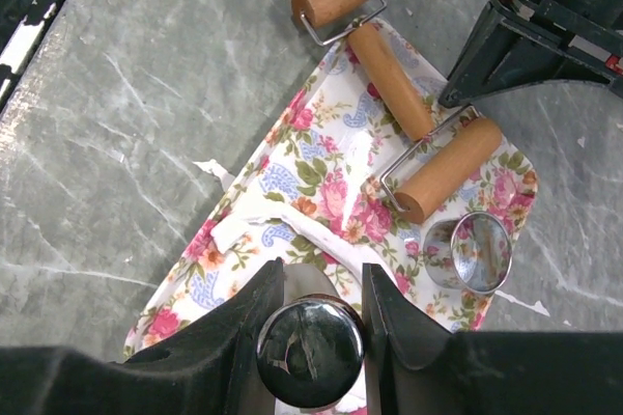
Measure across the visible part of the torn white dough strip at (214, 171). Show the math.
Real size ~ 2.1 cm
Opposite edges: (204, 162), (230, 184)
Size in pixels = sqrt((230 - 204)**2 + (184 - 162)**2) = 34 px
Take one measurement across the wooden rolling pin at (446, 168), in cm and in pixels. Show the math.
Real size ~ 2.8 cm
Opposite edges: (435, 156), (461, 183)
Size in pixels = sqrt((461 - 435)**2 + (183 - 156)**2) = 37 px
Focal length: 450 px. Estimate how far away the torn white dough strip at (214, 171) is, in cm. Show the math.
Depth = focal length * real size / size in pixels = 450 * 2.1 / 34 = 27.8 cm
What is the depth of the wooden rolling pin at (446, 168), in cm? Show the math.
Depth = focal length * real size / size in pixels = 450 * 2.8 / 37 = 34.1 cm
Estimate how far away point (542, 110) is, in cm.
43.1
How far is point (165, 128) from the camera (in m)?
0.279
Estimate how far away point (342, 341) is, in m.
0.098
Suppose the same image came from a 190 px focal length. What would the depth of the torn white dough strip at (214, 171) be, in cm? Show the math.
Depth = focal length * real size / size in pixels = 190 * 2.1 / 34 = 11.7 cm
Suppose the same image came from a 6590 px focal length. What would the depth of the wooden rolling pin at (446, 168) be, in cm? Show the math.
Depth = focal length * real size / size in pixels = 6590 * 2.8 / 37 = 498.7 cm
